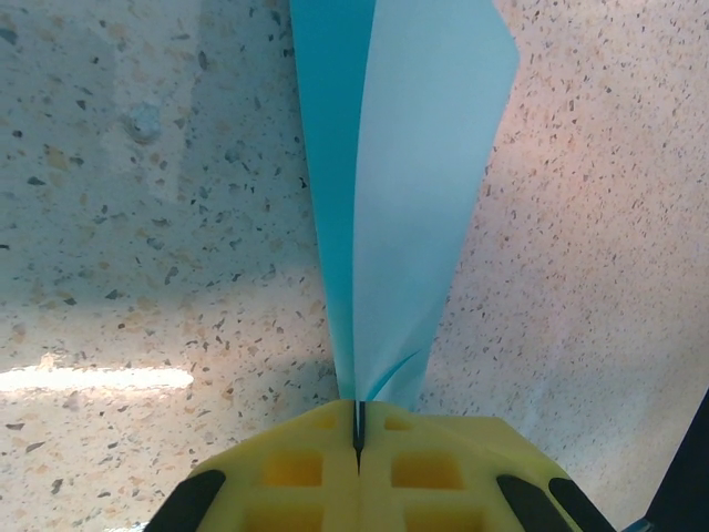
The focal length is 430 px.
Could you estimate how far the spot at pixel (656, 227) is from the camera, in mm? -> 272 millimeters
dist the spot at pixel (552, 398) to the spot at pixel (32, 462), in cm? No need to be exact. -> 26 centimeters
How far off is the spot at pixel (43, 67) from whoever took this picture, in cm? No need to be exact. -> 8 centimeters
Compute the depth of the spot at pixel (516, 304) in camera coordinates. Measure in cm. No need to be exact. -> 21 centimeters
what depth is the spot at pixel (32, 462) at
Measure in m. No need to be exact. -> 0.11 meters
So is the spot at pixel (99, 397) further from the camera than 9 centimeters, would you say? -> Yes
